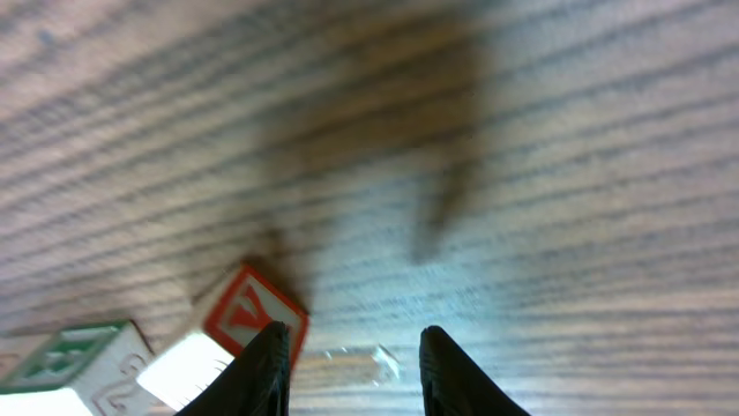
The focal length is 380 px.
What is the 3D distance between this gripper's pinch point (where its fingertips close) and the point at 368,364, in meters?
0.041

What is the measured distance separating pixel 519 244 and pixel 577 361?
0.050m

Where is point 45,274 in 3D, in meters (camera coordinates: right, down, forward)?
(-0.110, 0.023, 0.127)

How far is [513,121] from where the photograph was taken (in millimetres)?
91

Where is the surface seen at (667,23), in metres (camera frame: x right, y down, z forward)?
(0.065, -0.039, 0.079)

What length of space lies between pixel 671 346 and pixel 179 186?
0.157 meters

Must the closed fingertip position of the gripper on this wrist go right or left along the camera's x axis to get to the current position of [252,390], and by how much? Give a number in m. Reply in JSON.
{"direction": "left", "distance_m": 0.020}

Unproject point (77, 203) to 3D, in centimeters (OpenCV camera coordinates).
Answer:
(-8.8, -0.1, 11.4)

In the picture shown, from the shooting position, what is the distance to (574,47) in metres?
0.083

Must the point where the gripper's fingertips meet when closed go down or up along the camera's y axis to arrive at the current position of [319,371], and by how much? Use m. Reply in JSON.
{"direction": "down", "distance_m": 0.024}

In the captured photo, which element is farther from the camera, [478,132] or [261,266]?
[261,266]

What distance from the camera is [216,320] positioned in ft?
0.326

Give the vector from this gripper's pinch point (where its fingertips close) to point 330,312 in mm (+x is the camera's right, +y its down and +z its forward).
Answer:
(-11, 0, 27)

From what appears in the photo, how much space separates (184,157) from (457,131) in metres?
0.074

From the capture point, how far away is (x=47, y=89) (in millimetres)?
99

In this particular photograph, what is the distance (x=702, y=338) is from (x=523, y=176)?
0.079 m

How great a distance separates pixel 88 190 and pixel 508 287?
129mm

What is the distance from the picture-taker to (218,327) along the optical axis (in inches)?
3.89

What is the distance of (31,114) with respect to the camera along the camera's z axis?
103 millimetres

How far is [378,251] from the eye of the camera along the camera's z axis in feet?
0.363

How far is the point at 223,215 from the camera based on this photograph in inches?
4.34

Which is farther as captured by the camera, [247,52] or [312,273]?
[312,273]

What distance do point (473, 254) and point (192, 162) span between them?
8.4cm

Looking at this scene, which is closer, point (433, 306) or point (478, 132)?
point (478, 132)

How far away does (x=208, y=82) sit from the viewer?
94 mm
